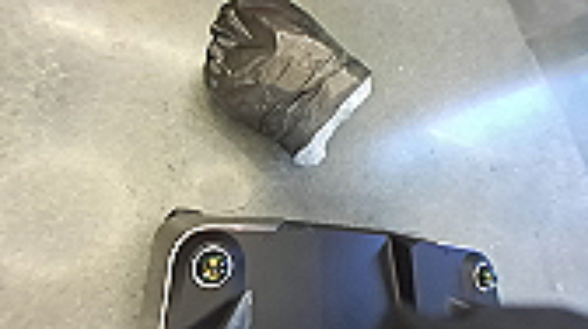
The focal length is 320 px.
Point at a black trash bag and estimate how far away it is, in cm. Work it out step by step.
Pixel: (288, 85)
Endpoints: (214, 25), (342, 117)
Apparent size = sqrt((342 - 214)^2 + (117 - 25)^2) = 158 px
Actual size: about 31.0 cm
Depth = focal length * actual size / apparent size = 320 * 31.0 / 158 = 62.8 cm
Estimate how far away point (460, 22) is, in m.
1.258
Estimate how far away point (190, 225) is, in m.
0.462
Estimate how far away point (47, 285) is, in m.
0.611
